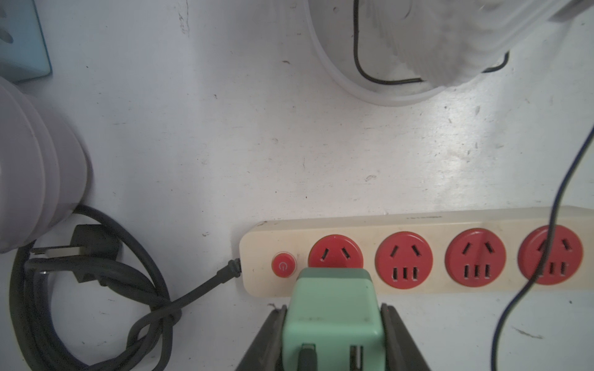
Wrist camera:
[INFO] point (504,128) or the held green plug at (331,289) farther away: point (504,128)
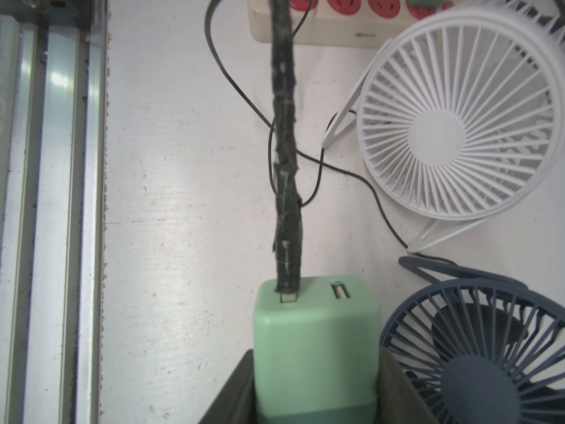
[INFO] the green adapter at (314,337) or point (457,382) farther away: point (457,382)
